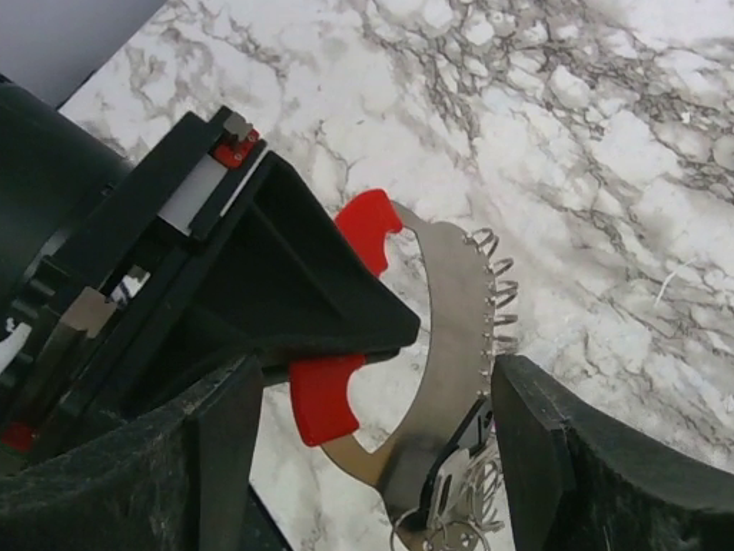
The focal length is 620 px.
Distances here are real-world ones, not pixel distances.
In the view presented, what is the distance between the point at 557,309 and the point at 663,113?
0.509ft

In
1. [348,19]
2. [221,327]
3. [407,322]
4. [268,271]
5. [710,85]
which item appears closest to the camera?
[221,327]

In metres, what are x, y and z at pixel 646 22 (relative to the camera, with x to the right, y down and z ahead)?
(0.202, -0.184, 0.438)

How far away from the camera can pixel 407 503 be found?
185 mm

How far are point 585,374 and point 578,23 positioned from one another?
0.263 metres

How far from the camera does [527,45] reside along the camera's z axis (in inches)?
18.48

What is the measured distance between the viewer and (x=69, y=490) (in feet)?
0.235

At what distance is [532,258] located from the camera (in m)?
0.420

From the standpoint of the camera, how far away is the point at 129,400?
0.130m

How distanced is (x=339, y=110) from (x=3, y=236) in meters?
0.403

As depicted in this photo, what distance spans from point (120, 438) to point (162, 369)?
5.0 cm

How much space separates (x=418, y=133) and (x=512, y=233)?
0.375ft

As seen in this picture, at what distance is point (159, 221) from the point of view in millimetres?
151

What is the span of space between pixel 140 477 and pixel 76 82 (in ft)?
2.321

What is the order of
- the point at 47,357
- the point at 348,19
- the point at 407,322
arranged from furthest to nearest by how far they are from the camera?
the point at 348,19
the point at 407,322
the point at 47,357

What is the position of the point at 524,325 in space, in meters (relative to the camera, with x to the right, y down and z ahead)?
(0.106, 0.033, 0.409)

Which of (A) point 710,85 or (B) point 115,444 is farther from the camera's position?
(A) point 710,85

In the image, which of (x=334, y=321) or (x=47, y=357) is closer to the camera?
(x=47, y=357)

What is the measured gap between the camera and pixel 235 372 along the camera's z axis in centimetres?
12.9

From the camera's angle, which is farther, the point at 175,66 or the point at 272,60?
the point at 175,66

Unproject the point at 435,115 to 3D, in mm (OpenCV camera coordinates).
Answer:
(54, -124, 481)

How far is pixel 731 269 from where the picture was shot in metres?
0.370

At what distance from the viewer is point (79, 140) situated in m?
0.154
